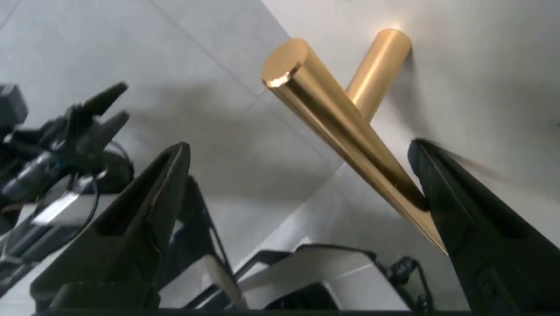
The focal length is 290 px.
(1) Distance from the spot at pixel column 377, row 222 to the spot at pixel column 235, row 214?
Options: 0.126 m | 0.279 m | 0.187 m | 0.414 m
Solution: 0.414 m
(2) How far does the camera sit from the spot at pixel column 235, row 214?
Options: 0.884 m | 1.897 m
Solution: 0.884 m
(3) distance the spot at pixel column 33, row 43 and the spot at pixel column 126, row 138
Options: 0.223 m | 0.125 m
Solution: 0.223 m
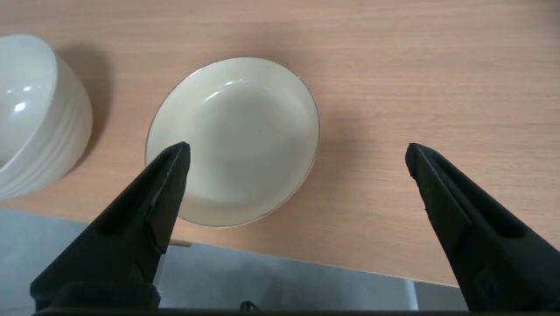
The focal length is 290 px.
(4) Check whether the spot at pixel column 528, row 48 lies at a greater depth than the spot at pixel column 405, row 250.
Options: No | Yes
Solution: Yes
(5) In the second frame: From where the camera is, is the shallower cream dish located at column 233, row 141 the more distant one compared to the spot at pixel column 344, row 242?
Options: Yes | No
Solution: Yes
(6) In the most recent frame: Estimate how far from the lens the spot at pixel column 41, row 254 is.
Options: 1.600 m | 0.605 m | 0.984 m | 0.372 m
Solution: 0.605 m
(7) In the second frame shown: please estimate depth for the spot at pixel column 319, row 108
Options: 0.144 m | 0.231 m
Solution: 0.231 m
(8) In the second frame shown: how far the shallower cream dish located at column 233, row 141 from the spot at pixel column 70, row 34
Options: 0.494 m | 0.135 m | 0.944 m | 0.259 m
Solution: 0.259 m
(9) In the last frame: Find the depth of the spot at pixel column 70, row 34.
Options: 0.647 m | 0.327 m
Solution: 0.327 m
